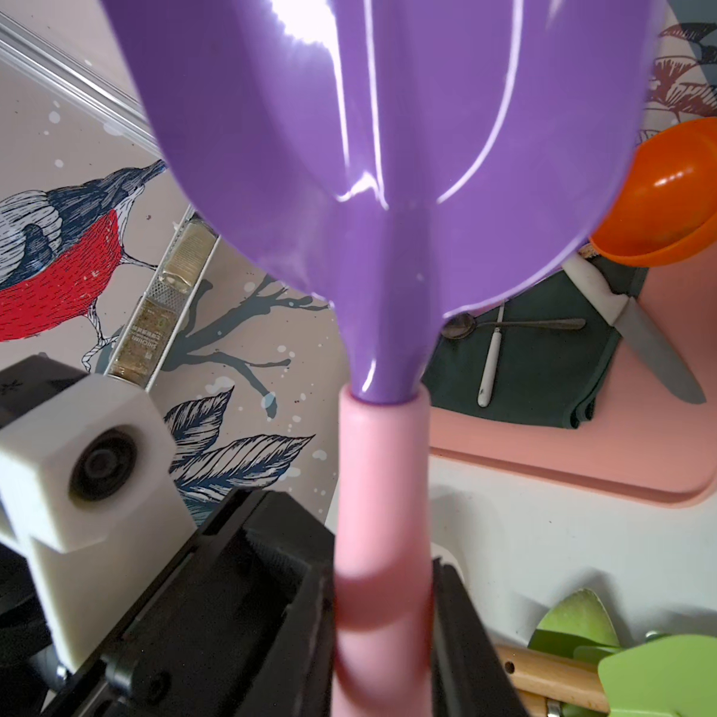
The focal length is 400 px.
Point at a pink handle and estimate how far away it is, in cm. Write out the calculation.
Location: (382, 683)
Endpoints: (334, 551), (429, 551)
Size in pixels = 429 - 334 = 95 px
Real size ≈ 1.9 cm
Distance from the camera = focal length * real size / size in pixels = 400 * 1.9 / 95 = 8.0 cm
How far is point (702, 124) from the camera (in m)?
0.309
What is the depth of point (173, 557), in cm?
13.2
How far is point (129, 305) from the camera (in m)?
0.602
